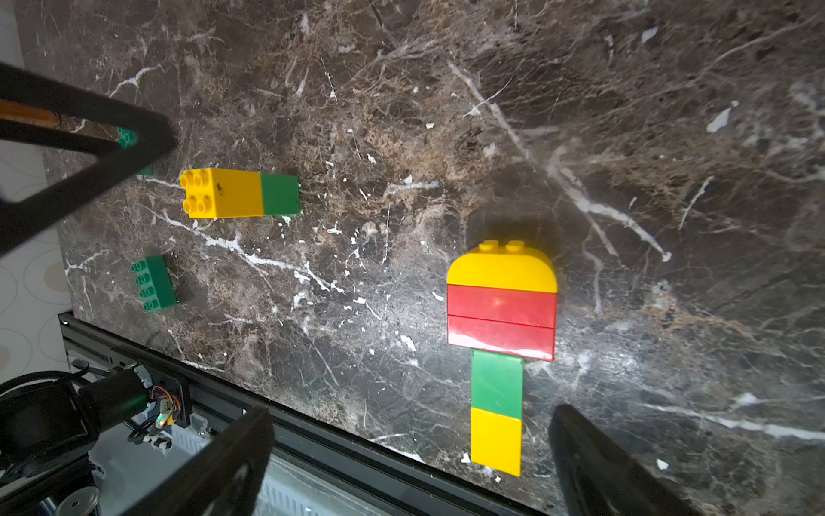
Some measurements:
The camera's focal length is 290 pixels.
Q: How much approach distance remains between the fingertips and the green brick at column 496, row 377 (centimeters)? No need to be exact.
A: 7 centimeters
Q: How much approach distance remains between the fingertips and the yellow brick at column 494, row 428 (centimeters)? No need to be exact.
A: 6 centimeters
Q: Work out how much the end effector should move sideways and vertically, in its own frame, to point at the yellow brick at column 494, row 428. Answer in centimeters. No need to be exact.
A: 5 centimeters to the right, 9 centimeters down
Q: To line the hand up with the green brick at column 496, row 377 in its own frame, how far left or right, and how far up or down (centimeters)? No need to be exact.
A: 5 centimeters to the right, 6 centimeters down
